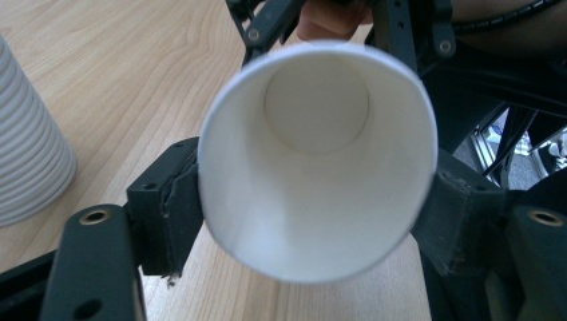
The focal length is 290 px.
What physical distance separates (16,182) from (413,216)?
19.0 centimetres

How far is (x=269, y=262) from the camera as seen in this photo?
0.301 ft

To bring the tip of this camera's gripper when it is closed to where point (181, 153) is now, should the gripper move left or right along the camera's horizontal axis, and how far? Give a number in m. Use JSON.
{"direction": "left", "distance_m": 0.041}

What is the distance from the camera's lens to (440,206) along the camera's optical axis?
0.082 metres

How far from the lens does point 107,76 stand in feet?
0.836

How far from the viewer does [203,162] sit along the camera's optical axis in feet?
0.277

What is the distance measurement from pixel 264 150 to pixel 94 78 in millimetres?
213

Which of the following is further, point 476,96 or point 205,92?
point 476,96

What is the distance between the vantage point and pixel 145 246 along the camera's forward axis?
75 millimetres

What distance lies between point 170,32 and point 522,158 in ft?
5.152

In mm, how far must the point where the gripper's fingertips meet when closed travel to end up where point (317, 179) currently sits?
8

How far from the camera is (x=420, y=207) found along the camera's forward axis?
0.289ft

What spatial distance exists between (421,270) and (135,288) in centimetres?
18.2

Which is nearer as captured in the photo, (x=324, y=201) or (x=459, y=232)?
(x=459, y=232)

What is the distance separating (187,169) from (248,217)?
0.087ft

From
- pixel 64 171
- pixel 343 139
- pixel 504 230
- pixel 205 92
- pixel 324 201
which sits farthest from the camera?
pixel 205 92

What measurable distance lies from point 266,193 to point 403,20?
9.8 centimetres

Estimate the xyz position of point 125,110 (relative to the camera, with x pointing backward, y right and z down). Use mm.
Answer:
(-232, -127, -41)

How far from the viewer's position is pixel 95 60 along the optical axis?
0.266 metres

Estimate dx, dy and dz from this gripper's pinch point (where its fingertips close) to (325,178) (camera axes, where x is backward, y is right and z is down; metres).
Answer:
(-0.006, 0.008, 0.000)

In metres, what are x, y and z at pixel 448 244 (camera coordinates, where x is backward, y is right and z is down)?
(-0.078, 0.045, 0.023)

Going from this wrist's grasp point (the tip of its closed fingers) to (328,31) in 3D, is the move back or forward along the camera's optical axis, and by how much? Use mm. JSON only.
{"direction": "forward", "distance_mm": 76}

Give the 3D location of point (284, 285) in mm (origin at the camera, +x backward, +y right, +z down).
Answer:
(-166, 0, 71)

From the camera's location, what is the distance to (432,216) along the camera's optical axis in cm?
8.5

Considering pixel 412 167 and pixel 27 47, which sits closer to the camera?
pixel 412 167

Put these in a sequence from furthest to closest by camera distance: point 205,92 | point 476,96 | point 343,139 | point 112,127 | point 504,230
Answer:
1. point 476,96
2. point 205,92
3. point 112,127
4. point 343,139
5. point 504,230

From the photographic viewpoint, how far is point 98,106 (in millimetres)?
230
